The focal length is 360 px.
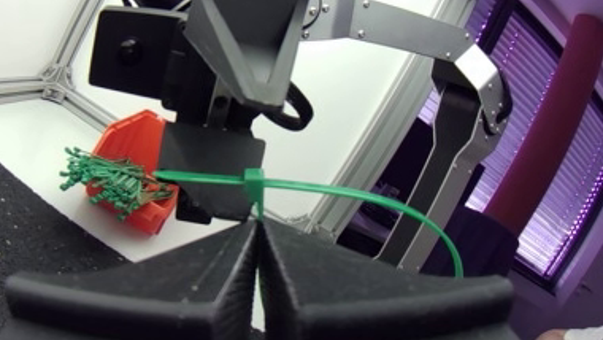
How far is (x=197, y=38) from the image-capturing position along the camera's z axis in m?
0.13

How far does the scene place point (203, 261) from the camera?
6.6cm

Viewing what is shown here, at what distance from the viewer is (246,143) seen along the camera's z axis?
0.17 metres

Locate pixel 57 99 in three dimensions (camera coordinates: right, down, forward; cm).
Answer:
(-55.8, -15.1, 67.9)

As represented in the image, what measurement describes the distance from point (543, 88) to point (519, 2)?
2.559 ft

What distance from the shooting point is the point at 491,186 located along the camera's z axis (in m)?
2.76

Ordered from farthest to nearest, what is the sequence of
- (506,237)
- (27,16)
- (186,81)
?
1. (506,237)
2. (27,16)
3. (186,81)

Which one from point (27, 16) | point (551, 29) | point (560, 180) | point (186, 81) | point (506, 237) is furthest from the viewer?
point (560, 180)

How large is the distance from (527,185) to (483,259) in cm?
139.2

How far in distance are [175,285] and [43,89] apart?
83.8 cm

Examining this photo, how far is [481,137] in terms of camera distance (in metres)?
0.35

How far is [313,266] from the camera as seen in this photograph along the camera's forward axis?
0.215 ft

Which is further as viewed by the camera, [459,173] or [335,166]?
[335,166]

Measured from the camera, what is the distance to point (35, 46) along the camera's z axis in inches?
22.79

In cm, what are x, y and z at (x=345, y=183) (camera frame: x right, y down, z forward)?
(9.8, 3.1, 80.1)

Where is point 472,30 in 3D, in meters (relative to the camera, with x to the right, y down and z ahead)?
(1.353, -1.021, 2.419)

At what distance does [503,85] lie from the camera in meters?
0.33

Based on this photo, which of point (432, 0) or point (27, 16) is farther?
point (432, 0)

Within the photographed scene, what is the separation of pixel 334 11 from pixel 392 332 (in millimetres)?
240

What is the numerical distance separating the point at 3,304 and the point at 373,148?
2.366ft

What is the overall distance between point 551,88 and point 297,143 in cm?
232.0

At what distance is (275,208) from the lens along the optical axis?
2.731 feet

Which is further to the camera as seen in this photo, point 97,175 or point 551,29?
point 551,29
